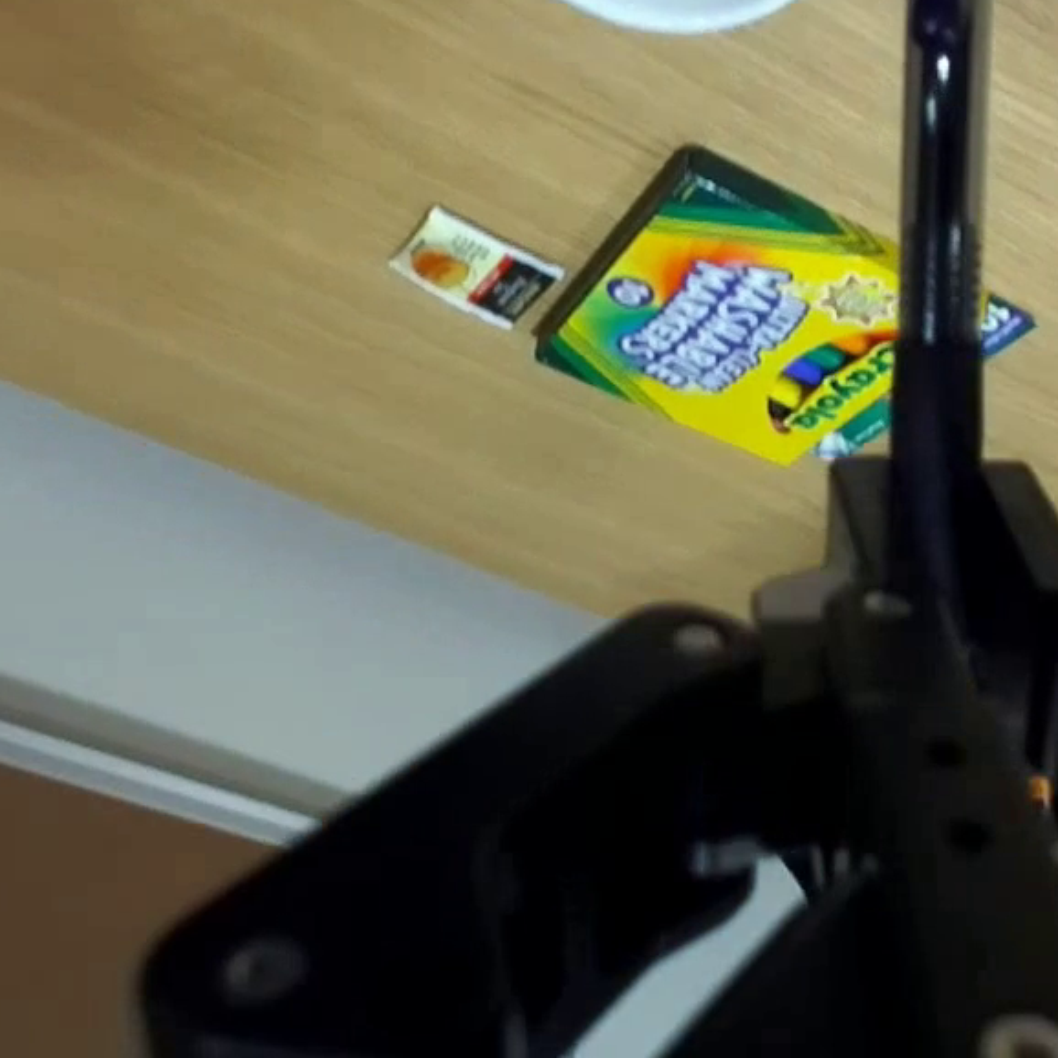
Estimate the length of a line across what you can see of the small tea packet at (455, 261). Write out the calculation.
Physical size ≈ 6.3 cm
Opposite edges: (410, 238), (535, 301)
Apparent size = √((535 − 410)² + (301 − 238)²) = 140 px
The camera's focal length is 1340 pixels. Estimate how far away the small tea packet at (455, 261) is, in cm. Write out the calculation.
Distance from the camera = focal length × physical size ÷ apparent size = 1340 × 6.3 ÷ 140 = 60.3 cm
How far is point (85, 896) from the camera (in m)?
0.674
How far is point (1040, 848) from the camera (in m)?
0.088
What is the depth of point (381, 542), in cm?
85.8
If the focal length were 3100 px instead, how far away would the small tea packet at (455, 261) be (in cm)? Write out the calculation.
Distance from the camera = focal length × physical size ÷ apparent size = 3100 × 6.3 ÷ 140 = 139.5 cm
